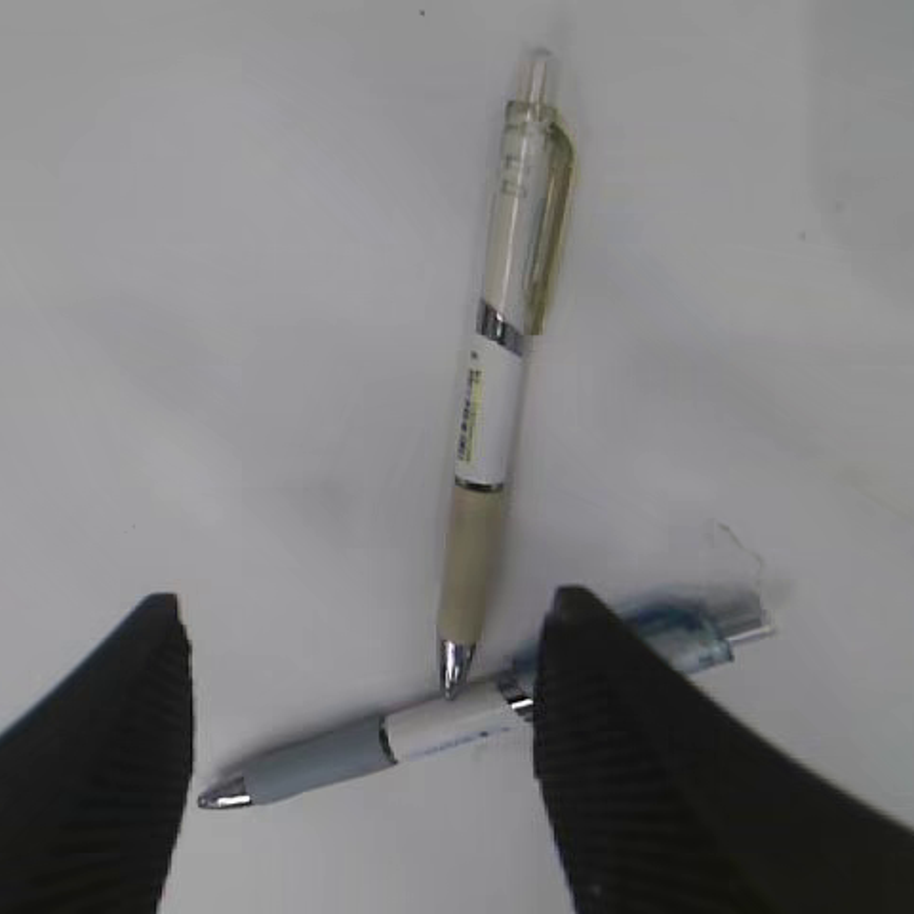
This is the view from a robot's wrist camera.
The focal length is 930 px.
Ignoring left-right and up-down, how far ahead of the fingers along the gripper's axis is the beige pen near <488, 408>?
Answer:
9.4 cm
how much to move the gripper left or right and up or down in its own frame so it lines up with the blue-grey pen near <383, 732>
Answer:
0.8 cm right; 9.6 cm down
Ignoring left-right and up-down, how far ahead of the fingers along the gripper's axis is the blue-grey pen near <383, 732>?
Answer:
8.3 cm
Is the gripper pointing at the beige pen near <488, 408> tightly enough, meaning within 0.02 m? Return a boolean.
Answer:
false
